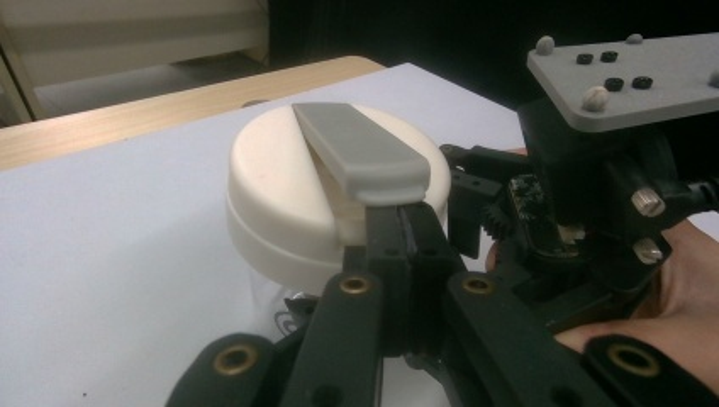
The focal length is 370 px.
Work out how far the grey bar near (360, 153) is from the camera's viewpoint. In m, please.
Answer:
That's 0.096 m.
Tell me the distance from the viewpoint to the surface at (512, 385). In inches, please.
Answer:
The depth is 2.0 in.
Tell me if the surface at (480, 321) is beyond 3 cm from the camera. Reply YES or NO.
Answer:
YES
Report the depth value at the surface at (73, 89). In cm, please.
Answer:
Depth: 162.2 cm.
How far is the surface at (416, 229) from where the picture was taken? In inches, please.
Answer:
Roughly 3.4 in from the viewpoint.
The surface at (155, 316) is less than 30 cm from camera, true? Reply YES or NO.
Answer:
YES
